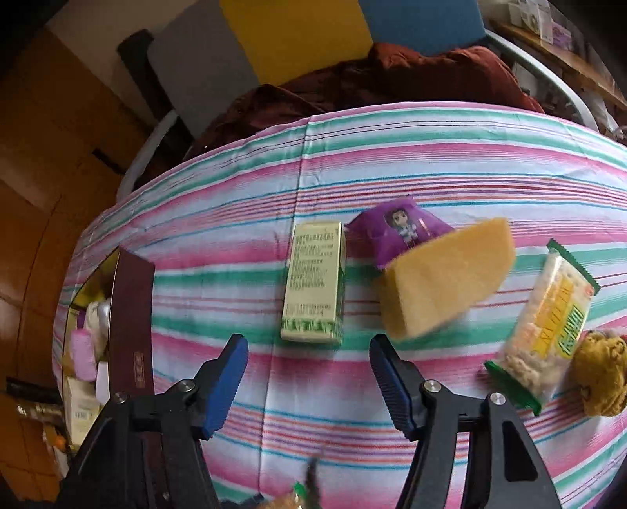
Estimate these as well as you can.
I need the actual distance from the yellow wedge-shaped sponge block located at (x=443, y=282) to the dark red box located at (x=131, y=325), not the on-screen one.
Between the yellow wedge-shaped sponge block located at (x=443, y=282) and the dark red box located at (x=131, y=325), the distance is 256 mm.

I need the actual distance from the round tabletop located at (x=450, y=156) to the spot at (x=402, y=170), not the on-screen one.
Between the round tabletop located at (x=450, y=156) and the spot at (x=402, y=170), the distance is 49 mm.

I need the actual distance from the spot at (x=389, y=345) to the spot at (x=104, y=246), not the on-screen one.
Between the spot at (x=389, y=345) and the spot at (x=104, y=246), the distance is 561 mm.

